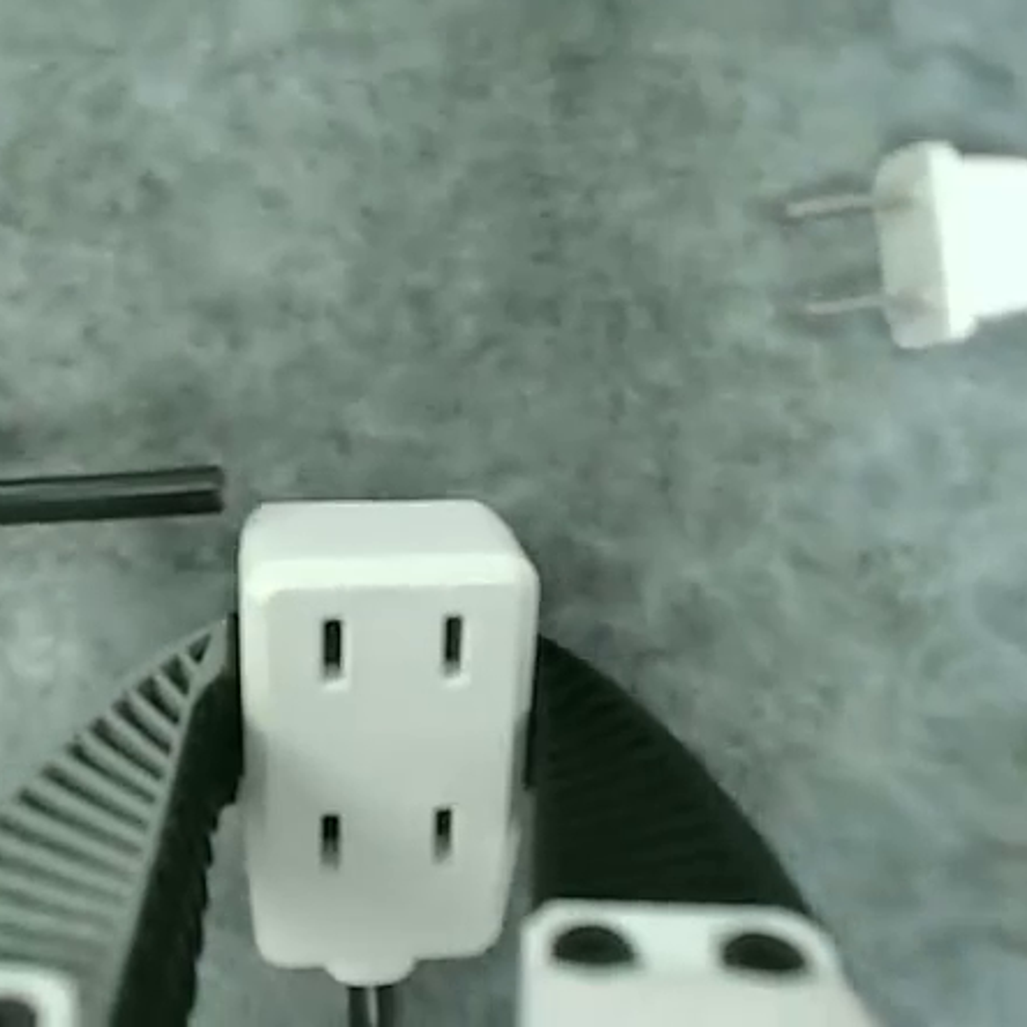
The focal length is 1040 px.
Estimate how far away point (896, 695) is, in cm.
14.1
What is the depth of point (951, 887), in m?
0.143
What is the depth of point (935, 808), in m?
0.142
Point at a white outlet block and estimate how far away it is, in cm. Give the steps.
Position in the image: (385, 762)
Edge pixels: (244, 743), (523, 743)
Size in pixels = 523 - 244 = 279 px
Real size ~ 2.8 cm
Distance = focal length * real size / size in pixels = 1040 * 2.8 / 279 = 10.4 cm
